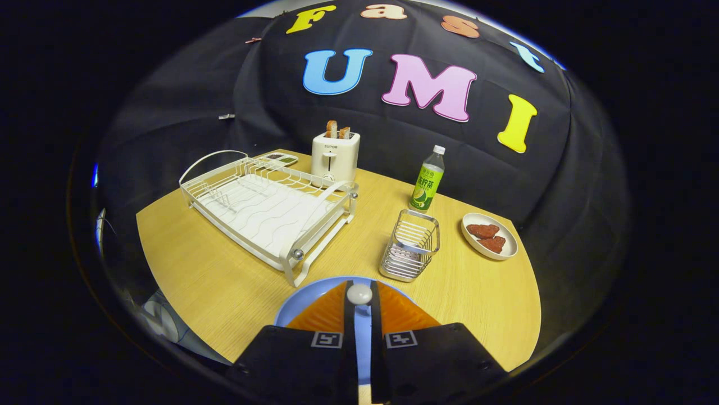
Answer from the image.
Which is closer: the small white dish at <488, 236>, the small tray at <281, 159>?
small white dish
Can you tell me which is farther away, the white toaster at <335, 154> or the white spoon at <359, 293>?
white toaster
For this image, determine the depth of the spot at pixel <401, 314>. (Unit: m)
0.091
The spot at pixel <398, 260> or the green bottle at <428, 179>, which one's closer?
spot at pixel <398, 260>
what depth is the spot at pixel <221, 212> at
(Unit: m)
0.347
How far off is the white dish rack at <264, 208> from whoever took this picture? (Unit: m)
0.393
